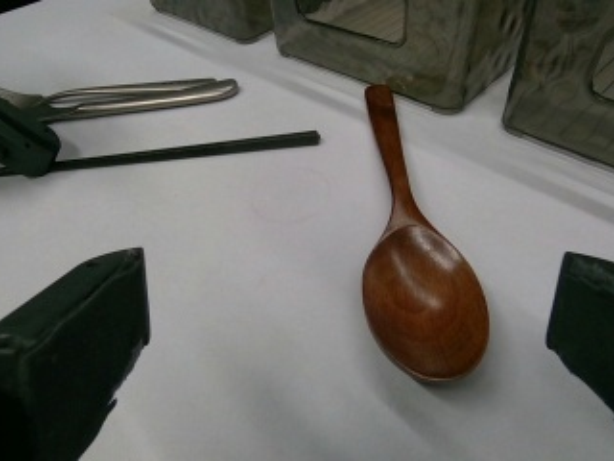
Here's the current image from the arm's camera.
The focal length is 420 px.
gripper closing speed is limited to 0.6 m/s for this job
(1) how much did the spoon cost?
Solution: can't tell from the photo
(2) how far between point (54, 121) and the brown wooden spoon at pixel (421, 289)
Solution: I get 27 cm.
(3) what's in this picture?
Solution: a brown wooden spoon lies on a white surface between dark gripper jaws, with a thin dark stick, a metal utensil and some see-through grey containers behind.
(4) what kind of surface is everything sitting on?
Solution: a plain white surface
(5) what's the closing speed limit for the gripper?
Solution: 0.6 m/s
